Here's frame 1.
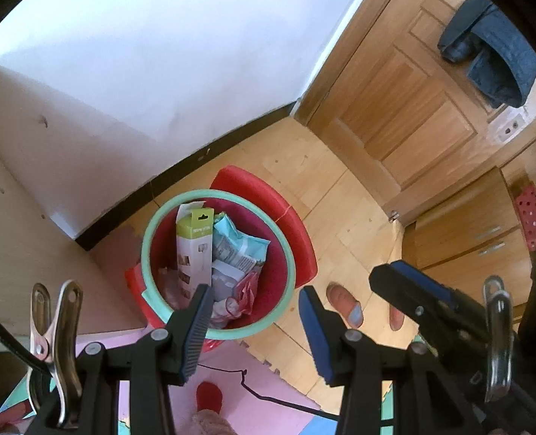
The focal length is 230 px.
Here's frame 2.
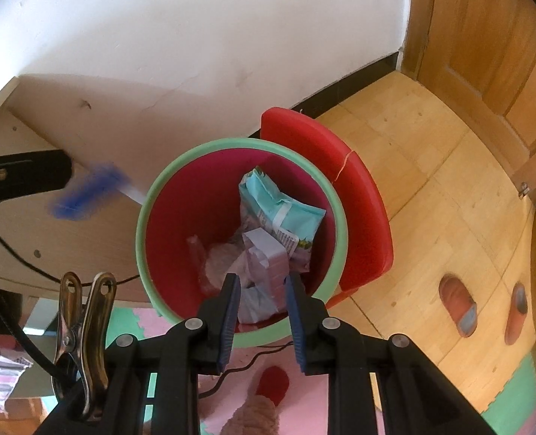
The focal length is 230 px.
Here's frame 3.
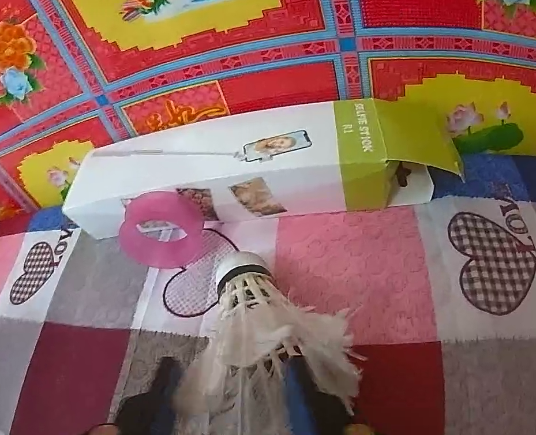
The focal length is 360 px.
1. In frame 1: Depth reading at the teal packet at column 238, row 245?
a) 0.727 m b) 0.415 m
b)
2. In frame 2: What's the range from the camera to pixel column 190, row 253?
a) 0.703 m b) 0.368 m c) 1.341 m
b)
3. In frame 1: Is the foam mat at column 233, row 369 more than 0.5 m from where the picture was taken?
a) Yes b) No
a)
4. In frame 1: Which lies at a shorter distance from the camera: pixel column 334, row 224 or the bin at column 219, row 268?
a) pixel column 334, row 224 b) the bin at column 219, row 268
b)
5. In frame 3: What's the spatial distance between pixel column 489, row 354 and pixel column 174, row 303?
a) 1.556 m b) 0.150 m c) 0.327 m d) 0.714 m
b)
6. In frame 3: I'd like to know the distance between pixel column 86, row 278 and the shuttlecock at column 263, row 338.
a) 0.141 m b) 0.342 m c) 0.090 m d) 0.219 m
a)
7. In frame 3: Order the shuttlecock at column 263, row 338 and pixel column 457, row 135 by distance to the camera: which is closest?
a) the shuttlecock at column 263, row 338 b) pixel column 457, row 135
a)
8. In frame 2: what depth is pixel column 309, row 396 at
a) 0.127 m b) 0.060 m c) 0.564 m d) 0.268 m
c)
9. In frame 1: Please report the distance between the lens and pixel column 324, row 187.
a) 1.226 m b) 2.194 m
a)
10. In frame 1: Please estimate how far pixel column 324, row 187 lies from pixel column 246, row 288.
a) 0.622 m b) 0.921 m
b)
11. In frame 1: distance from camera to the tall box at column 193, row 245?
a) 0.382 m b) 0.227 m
a)
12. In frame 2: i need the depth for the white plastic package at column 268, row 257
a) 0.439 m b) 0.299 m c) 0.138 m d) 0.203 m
b)
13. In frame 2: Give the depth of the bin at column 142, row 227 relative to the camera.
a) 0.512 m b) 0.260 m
b)
